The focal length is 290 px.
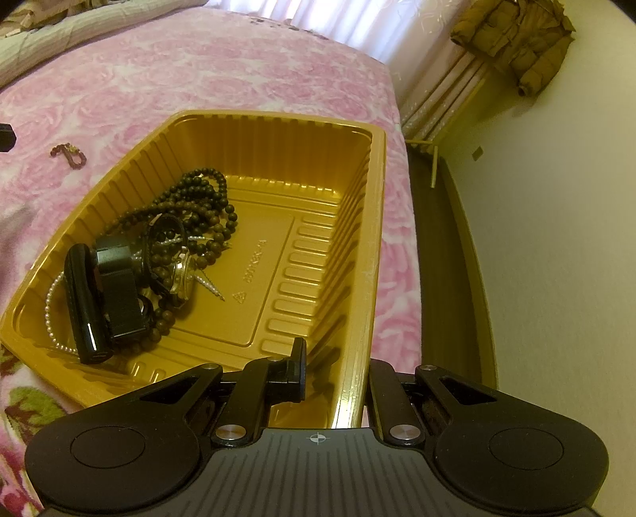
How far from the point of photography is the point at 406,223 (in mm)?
350

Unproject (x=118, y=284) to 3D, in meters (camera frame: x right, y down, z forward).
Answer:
(-0.118, 0.006, 0.145)

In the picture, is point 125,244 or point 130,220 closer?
point 125,244

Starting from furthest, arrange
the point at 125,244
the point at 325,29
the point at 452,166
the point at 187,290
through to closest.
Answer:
the point at 452,166 > the point at 325,29 > the point at 187,290 > the point at 125,244

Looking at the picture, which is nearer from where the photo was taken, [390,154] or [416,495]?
[416,495]

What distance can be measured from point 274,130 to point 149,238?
0.483 ft

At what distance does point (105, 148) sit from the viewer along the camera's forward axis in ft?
0.83

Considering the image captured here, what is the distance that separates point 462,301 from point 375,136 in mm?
1251

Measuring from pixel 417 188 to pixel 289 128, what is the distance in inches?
61.59

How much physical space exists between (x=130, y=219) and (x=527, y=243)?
1.37 m

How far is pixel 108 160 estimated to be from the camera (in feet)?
0.81

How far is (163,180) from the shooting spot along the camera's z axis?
0.23 m

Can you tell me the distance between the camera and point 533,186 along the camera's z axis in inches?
42.69

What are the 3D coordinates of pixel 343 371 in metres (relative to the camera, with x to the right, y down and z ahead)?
(0.009, 0.035, 0.104)

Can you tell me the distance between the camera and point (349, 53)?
0.87 meters

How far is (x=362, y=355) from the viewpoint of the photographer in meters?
0.11

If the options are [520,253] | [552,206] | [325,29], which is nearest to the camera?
[552,206]

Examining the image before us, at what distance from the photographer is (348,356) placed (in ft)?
0.36

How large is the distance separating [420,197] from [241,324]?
162.1cm

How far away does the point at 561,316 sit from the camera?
80.2 centimetres

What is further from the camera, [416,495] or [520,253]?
[520,253]

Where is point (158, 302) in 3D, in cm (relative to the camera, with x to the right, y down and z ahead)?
(-10.5, 1.8, 17.3)

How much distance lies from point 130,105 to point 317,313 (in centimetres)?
39.9
